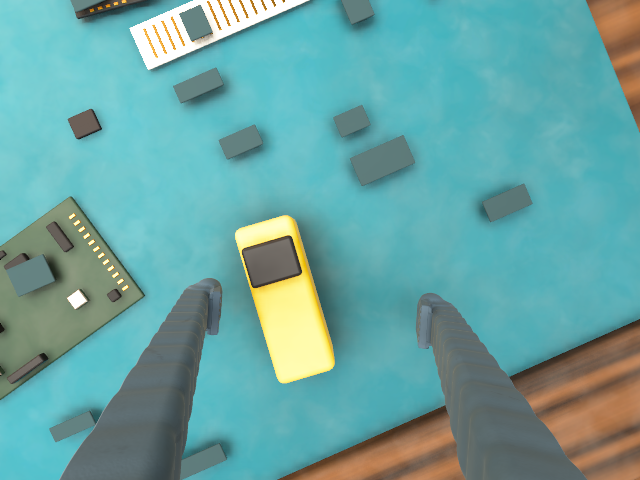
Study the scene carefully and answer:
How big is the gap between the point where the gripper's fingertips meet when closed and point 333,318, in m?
0.05

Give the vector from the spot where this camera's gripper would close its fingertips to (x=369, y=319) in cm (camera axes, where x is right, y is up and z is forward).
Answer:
(5.8, -2.3, 4.4)

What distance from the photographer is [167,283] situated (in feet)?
1.10

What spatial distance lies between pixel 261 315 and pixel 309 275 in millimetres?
60

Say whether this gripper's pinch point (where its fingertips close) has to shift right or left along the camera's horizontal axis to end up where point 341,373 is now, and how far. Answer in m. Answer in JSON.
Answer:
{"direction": "right", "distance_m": 0.025}

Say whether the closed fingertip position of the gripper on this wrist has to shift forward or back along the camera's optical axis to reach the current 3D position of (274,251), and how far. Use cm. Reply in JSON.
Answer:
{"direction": "back", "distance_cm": 2.1}

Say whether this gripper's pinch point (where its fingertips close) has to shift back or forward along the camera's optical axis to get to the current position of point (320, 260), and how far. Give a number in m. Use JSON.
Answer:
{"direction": "forward", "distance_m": 0.042}

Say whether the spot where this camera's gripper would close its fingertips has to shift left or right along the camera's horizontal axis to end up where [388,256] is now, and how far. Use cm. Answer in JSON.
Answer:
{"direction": "right", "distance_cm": 8.0}

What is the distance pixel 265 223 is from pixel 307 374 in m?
0.15

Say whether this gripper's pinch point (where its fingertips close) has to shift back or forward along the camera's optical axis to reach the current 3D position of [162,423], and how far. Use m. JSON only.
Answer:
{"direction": "back", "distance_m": 0.213}

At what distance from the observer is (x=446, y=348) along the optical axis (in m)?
0.17

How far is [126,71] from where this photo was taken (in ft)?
1.08

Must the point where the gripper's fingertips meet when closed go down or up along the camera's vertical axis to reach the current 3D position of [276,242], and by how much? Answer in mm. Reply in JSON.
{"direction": "up", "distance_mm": 67}

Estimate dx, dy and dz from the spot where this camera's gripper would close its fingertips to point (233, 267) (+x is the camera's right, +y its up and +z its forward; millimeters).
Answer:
(-99, 38, 41)

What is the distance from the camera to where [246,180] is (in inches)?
13.17

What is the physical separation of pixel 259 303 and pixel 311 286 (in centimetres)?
5.3

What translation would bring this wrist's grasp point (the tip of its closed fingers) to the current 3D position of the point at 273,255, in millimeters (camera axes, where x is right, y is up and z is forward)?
(-43, 55, -21)

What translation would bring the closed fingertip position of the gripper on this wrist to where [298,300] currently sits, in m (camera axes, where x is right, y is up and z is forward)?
(-0.020, 0.011, -0.012)

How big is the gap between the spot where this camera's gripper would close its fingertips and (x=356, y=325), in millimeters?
68

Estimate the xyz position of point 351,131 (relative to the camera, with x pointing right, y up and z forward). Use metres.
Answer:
(0.035, 0.119, 0.322)
